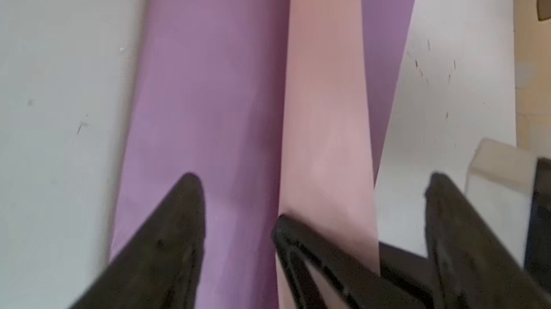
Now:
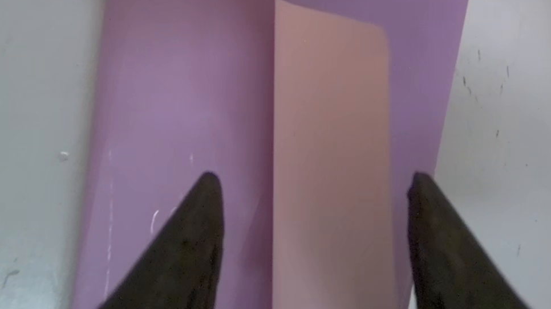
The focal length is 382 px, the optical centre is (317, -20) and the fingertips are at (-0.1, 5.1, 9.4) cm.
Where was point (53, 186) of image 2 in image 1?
[113, 70]
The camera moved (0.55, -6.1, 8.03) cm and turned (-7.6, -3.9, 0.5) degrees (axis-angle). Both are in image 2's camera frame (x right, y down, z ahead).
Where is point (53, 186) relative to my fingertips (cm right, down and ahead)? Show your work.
Same point in image 1: (113, 70)
Lens distortion: small
Without the rotation = (113, 70) rotated by (7.6, 3.9, -0.5) degrees = (150, 17)
Parallax in y = 17 - 186 = -169 px
Pixels from centre = 17 - (-20) = 37 px
Depth = (focal length * move down - pixels from centre * move ahead) / parallax = (382 * (-6.1) - 37 * 8.03) / (-169) = (-2330.2 - 297.11) / (-169) = -2627.31 / (-169) = 15.5 cm
Right of the camera: about -10.7 cm
Down from the camera: about 7.8 cm
From the fingertips = (right, down, depth) - fingertips = (-10.7, 7.8, 15.5) - (-0.1, 5.1, 9.4) = (-10.6, 2.7, 6.1) cm
Between the fingers? no
